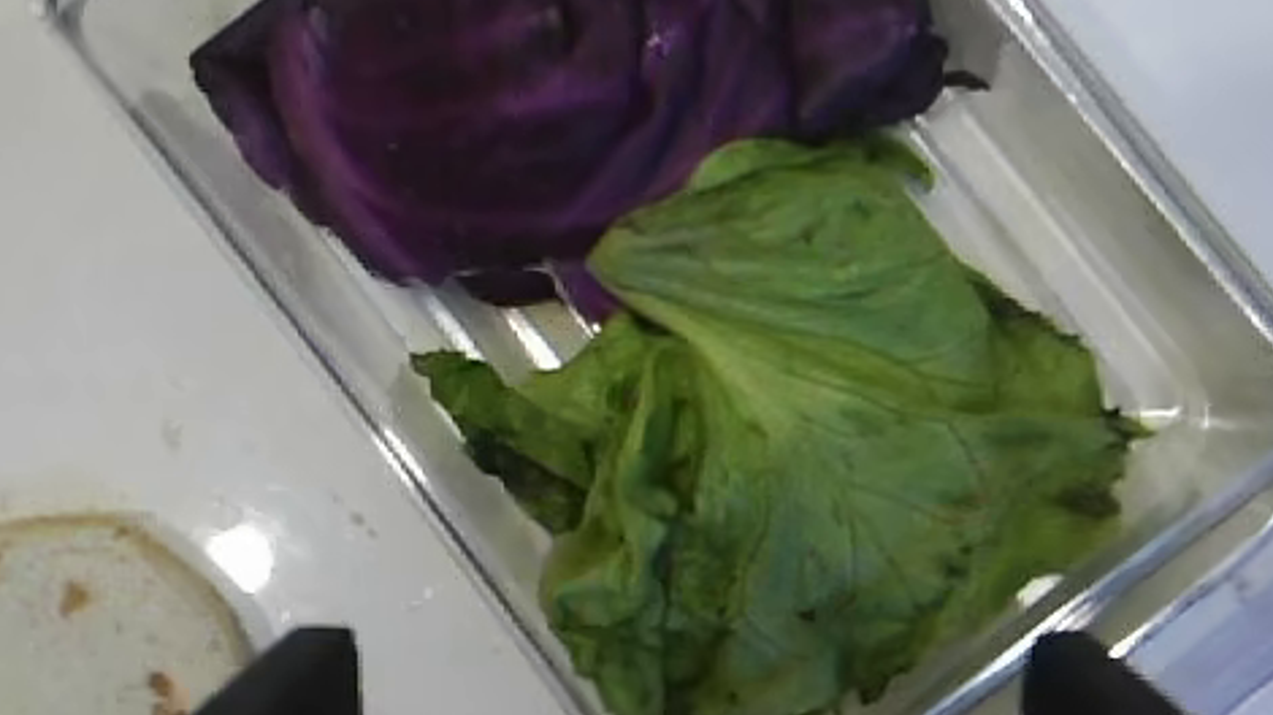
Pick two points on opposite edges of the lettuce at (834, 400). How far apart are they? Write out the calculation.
Real size ≈ 10.7 cm
Endpoints: (542, 597), (998, 290)
Size in pixels = sqrt((998 - 542)^2 + (597 - 290)^2) = 550 px
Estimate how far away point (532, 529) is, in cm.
27.0
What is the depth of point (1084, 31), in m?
0.27
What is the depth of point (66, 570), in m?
0.26
